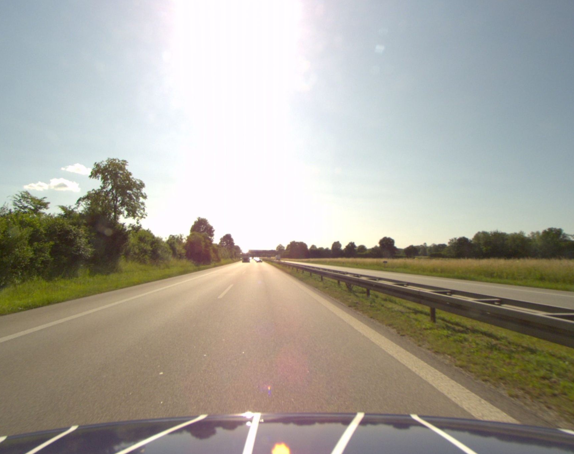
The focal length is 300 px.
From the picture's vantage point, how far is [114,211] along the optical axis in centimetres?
3104

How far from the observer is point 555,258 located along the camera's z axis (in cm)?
2572

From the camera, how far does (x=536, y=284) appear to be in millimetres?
19001

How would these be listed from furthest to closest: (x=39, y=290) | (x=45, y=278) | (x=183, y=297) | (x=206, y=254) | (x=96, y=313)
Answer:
1. (x=206, y=254)
2. (x=45, y=278)
3. (x=39, y=290)
4. (x=183, y=297)
5. (x=96, y=313)

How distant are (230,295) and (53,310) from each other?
256 inches

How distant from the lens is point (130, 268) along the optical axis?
2649 cm

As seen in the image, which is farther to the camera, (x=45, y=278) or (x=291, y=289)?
(x=45, y=278)

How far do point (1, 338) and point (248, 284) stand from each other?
1277 centimetres

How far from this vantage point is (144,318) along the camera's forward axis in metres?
8.23

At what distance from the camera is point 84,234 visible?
826 inches

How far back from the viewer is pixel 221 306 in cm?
999

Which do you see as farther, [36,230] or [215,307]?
[36,230]

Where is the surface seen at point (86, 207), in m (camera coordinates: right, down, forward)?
(-21.98, -2.17, 31.27)

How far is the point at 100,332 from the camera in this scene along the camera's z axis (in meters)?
6.52

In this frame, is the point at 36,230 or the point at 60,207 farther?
the point at 60,207

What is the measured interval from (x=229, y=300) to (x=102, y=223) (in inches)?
770

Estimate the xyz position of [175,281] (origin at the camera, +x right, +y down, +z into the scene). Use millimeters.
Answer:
(-8441, 4015, 21467)

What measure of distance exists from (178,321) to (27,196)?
965 inches

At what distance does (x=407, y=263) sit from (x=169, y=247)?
34.4m

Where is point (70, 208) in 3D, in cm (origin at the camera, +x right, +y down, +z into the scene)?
(-2198, -191, 2888)

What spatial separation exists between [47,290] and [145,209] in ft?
59.7

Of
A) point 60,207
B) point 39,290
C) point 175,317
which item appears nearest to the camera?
point 175,317

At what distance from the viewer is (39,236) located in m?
16.6
